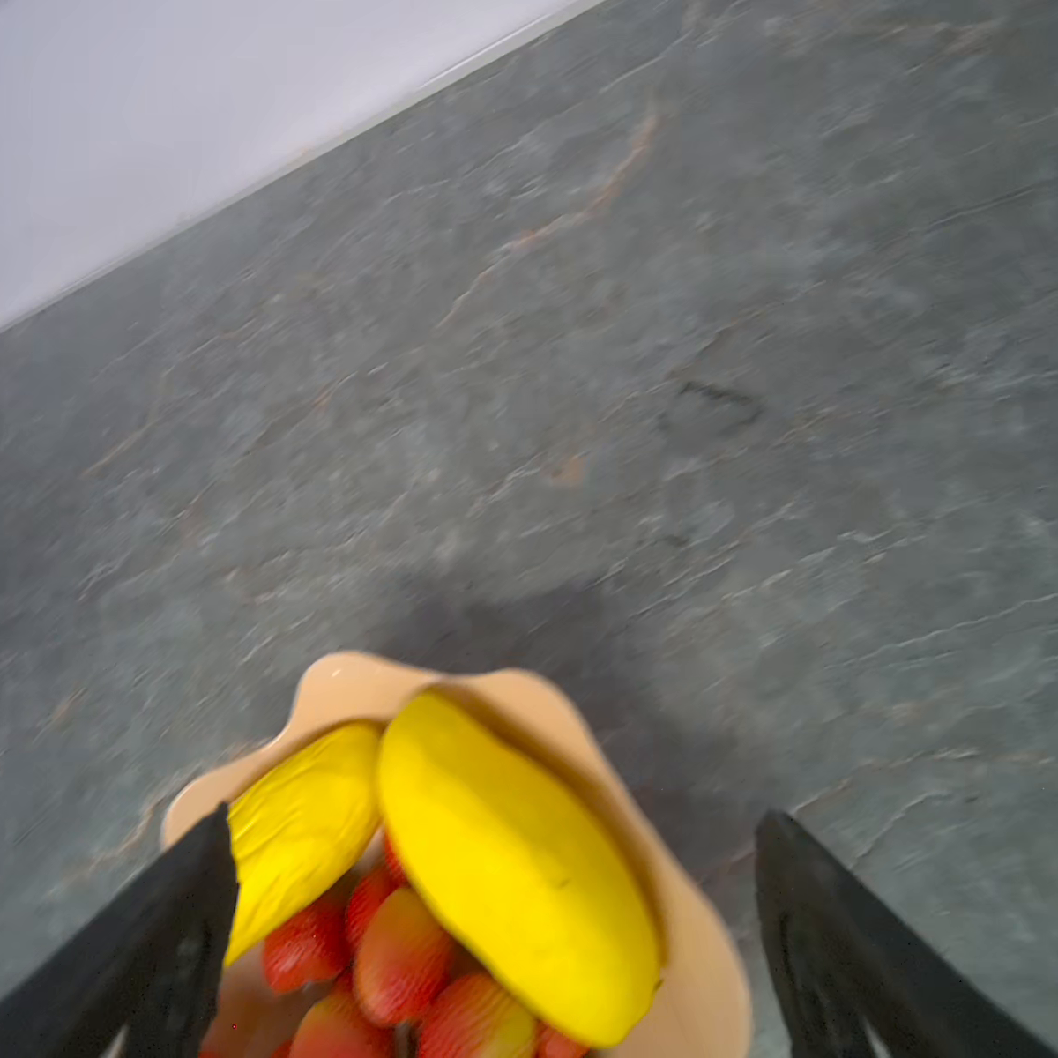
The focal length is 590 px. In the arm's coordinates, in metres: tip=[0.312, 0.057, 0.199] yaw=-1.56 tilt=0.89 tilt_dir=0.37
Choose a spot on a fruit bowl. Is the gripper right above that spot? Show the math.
Fruit bowl: pixel (698, 1023)
Going straight down, the gripper lands at: (654, 779)
Offset right in the image ≈ 0.014 m
Offset up in the image ≈ -0.064 m
Image right, in the arm's axes = (cos(yaw), sin(yaw)) = (cos(-1.56), sin(-1.56)) = (0.011, -1.000)
Image up, in the arm's axes = (-sin(yaw), cos(yaw)) = (1.000, 0.011)
Move = offset right × image right + offset up × image up = 0.014 × (0.011, -1.000) + (-0.064) × (1.000, 0.011) = (-0.064, -0.015) m
Target = tip + move = (0.312, 0.057) + (-0.064, -0.015) = (0.248, 0.042) m
Distance to move = √((-0.064)² + (-0.015)²) = 0.066 m
Lined up (within 0.02 m)? 0.066 ≥ 0.02, so no
